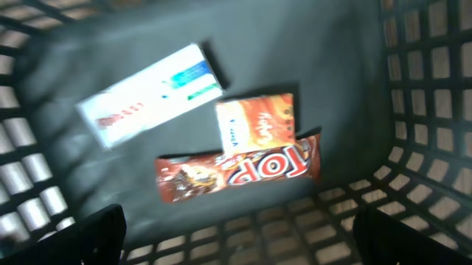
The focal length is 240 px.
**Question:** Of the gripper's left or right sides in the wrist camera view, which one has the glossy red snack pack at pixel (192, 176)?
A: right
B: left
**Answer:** B

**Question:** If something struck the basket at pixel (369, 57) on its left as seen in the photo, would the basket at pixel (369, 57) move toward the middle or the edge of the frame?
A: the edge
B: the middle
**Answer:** A

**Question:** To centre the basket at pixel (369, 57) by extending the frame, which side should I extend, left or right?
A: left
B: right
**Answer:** B

